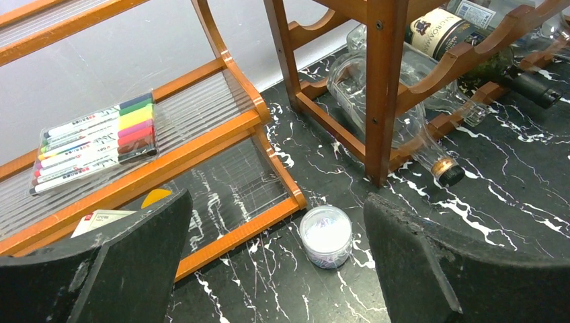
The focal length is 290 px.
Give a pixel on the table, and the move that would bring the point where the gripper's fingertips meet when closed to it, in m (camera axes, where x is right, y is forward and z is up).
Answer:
[511, 202], offset (0.287, 0.203, -0.030)

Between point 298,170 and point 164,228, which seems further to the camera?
point 298,170

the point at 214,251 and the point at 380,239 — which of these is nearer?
the point at 380,239

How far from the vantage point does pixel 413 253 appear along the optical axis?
0.094m

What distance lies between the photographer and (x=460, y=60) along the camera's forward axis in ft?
1.040

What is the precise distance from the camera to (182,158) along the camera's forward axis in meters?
0.301

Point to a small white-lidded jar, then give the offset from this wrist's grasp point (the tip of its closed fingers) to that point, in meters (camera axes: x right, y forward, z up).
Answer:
(326,235), offset (0.055, 0.178, -0.063)

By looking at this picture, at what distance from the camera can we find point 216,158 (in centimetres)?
50.3

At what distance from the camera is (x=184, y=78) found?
0.387 metres

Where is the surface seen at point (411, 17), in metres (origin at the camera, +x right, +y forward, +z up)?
(0.106, 0.232, 0.118)

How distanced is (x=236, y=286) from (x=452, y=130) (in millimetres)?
380

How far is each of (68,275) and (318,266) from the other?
0.324m

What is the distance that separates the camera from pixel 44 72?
0.425 metres

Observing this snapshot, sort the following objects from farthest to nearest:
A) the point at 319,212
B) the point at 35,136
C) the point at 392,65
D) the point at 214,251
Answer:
1. the point at 35,136
2. the point at 214,251
3. the point at 319,212
4. the point at 392,65

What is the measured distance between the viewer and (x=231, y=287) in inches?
14.45

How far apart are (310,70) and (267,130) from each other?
17.4 centimetres

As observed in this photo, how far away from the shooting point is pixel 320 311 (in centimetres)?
32.9

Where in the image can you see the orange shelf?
[202, 158]

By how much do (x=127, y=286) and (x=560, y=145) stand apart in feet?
1.694

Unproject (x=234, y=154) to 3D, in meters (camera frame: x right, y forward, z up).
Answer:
(-0.077, 0.501, 0.017)
